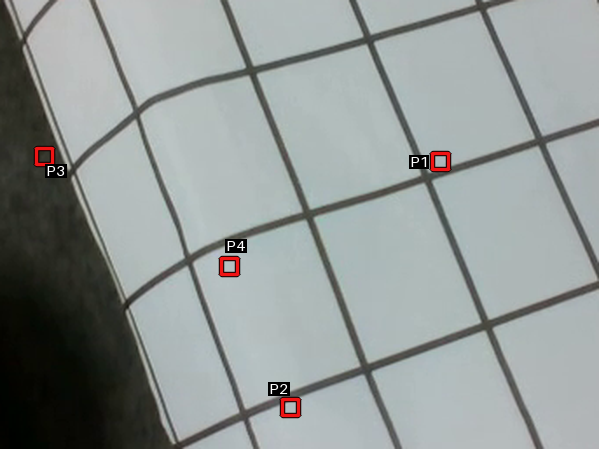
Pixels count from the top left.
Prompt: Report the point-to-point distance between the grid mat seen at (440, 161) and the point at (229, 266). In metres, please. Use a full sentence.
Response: From the grid mat seen at (440, 161) to the point at (229, 266) it is 0.077 metres.

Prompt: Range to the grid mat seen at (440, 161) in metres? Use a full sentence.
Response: Looking through the camera, the grid mat seen at (440, 161) is about 0.337 metres away.

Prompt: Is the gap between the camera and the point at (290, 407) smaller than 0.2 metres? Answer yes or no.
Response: no

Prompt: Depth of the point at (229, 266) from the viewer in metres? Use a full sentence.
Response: From the look of it, the point at (229, 266) is 0.317 metres from the camera.

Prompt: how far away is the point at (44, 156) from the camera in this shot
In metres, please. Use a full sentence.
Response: In camera coordinates, the point at (44, 156) has a depth of 0.840 metres.

